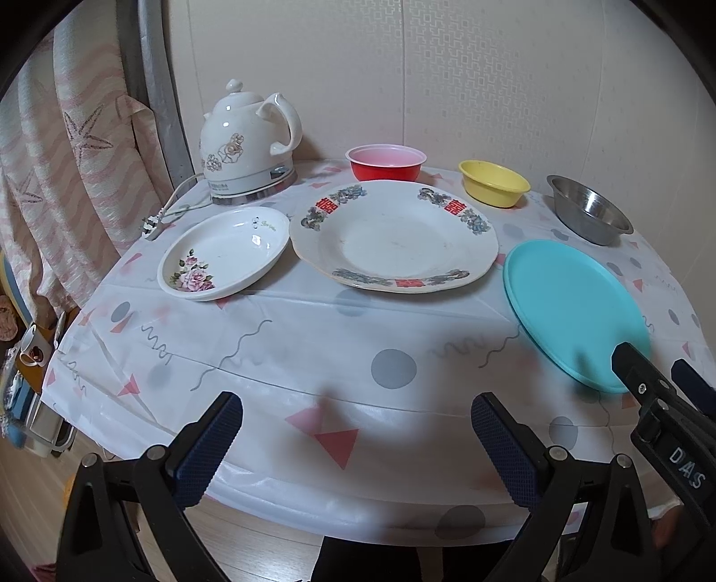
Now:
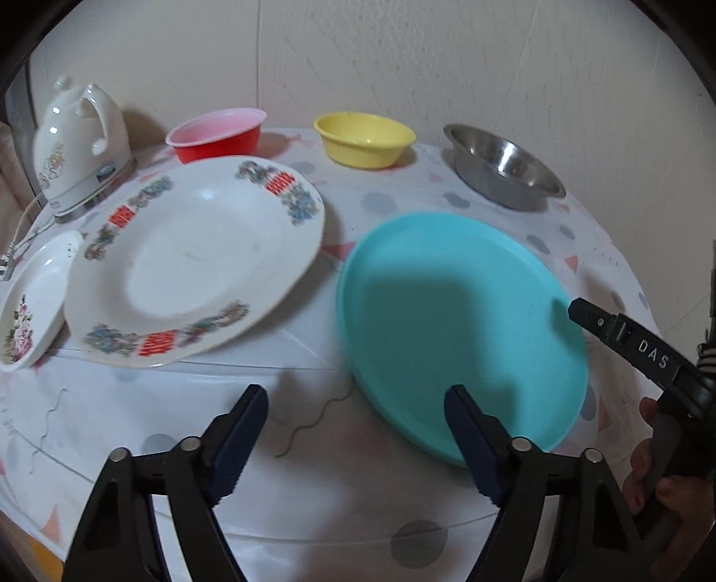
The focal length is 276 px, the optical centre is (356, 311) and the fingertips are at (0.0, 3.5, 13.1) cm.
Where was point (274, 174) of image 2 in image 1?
[448, 200]
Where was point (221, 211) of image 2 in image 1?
[409, 219]
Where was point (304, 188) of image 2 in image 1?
[475, 212]
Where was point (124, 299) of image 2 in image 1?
[347, 260]
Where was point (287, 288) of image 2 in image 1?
[486, 268]
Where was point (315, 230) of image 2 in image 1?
[492, 240]
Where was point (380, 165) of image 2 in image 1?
[506, 205]
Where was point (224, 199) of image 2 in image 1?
[412, 211]
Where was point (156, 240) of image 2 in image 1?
[359, 228]
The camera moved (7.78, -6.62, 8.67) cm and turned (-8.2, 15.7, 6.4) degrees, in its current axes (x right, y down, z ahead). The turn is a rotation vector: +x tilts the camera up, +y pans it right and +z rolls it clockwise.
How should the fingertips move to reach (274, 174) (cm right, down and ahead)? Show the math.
Same point in image 1: (448, 200)
Lens distortion: too large to triangulate
Estimated depth ≈ 19.3 cm
Right of the camera ≈ -6.6 cm
Down from the camera ≈ -10.9 cm
Offset = (right, down, depth) - fingertips = (-6.6, -10.9, 19.3) - (0.0, 3.5, 13.1) = (-6.6, -14.4, 6.2) cm
Is that point where the fingertips would close? no
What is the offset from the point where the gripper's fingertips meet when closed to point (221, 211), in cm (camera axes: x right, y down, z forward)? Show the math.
Same point in image 1: (409, 219)
Lens distortion: too large to triangulate
Estimated depth ≈ 19.7 cm
Right of the camera ≈ -11.2 cm
Down from the camera ≈ -8.3 cm
Offset = (right, down, depth) - fingertips = (-11.2, -8.3, 19.7) - (0.0, 3.5, 13.1) = (-11.2, -11.8, 6.6) cm
Is that point where the fingertips would close? no
